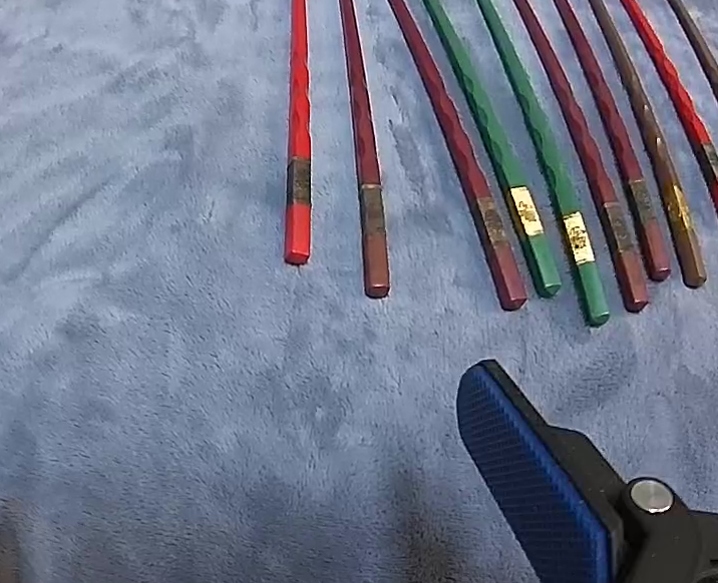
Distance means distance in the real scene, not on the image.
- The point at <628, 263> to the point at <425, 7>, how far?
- 15.0 cm
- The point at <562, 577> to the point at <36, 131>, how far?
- 23.7 cm
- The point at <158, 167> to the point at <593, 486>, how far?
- 18.2 cm
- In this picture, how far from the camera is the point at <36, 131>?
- 21.9 cm
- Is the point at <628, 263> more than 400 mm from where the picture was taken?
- no
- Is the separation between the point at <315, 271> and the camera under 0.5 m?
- yes
